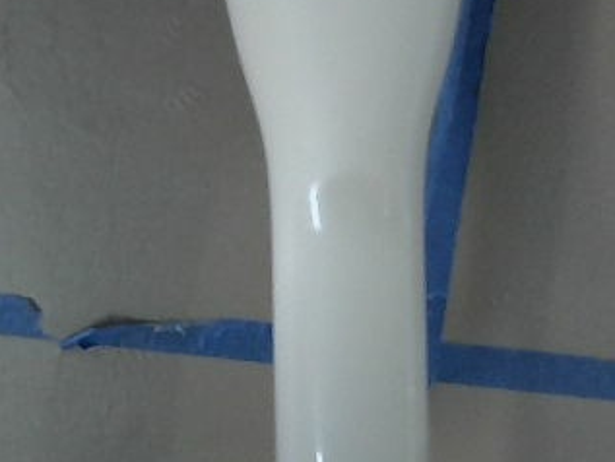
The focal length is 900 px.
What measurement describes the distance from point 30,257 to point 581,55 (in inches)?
4.83

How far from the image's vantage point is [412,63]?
4.92 inches

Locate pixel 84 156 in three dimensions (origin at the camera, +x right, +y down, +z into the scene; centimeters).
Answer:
(-4.7, -1.6, 18.9)

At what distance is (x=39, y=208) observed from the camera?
19.2cm

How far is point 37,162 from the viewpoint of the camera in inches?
7.44

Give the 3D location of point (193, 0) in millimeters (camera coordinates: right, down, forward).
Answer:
(-23, -46, 180)

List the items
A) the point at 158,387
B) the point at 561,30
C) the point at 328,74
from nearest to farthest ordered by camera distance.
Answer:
the point at 328,74, the point at 561,30, the point at 158,387

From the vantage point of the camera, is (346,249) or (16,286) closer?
(346,249)

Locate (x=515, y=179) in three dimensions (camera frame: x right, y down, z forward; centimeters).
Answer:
(4.3, -1.1, 18.9)

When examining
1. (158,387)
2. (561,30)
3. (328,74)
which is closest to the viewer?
(328,74)

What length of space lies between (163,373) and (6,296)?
0.127 feet

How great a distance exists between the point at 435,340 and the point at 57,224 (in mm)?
86

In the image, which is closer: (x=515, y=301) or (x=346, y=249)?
(x=346, y=249)

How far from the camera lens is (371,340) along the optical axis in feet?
0.41

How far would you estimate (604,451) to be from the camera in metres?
0.21

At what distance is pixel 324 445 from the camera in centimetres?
12.5

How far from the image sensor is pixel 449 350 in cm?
20.0

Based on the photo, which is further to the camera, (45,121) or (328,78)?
(45,121)

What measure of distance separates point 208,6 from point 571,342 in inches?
4.16

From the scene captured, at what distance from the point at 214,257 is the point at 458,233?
0.05 m

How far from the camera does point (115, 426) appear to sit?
8.11 inches

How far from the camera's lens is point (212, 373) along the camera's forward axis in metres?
0.20

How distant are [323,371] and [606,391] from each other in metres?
0.10
